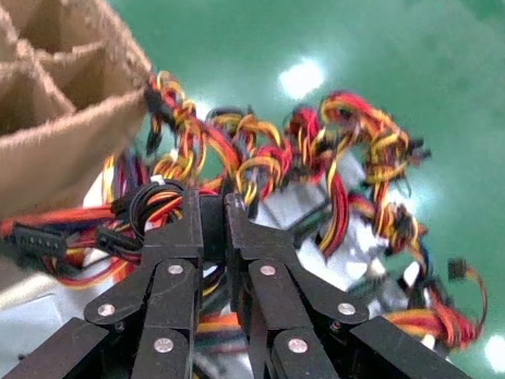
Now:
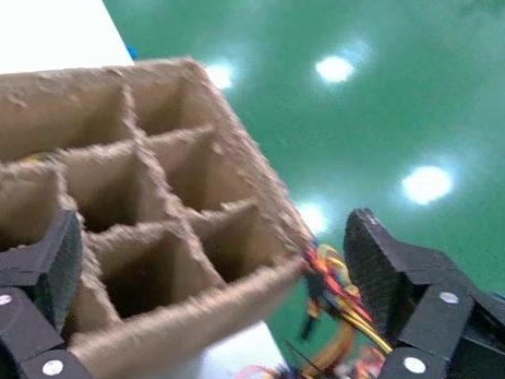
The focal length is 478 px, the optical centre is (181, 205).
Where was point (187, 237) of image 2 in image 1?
[38, 75]
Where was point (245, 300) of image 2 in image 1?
[94, 122]
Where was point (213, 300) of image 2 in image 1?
[64, 122]
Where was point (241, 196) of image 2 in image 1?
[90, 41]
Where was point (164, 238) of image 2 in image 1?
[19, 79]
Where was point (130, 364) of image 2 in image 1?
out of view
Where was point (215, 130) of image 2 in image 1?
out of view
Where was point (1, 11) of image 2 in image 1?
out of view
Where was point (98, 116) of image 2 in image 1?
out of view
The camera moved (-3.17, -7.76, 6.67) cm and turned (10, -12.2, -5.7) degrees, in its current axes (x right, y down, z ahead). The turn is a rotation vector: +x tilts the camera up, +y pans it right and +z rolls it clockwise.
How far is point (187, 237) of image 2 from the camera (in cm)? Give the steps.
In image 1: (38, 75)
Lens distortion: small
Corrected for the turn = (38, 75) rotated by (-10, 12.2, 5.7) degrees = (155, 157)
Parallax in y = 157 - 237 = -80 px
Pixels from centre = 157 - 205 = -48 px
Depth = (focal length * move down - pixels from centre * move ahead) / parallax = (478 * (-7.76) - (-48) * 6.67) / (-80) = (-3709.28 - (-320.16)) / (-80) = -3389.12 / (-80) = 42.4 cm
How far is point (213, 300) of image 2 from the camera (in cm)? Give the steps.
In image 1: (64, 122)
Lens distortion: small
Corrected for the turn = (64, 122) rotated by (-10, 12.2, 5.7) degrees = (173, 202)
Parallax in y = 202 - 300 = -98 px
Pixels from centre = 202 - 205 = -3 px
Depth = (focal length * move down - pixels from centre * move ahead) / parallax = (478 * (-7.76) - (-3) * 6.67) / (-98) = (-3709.28 - (-20.01)) / (-98) = -3689.27 / (-98) = 37.6 cm
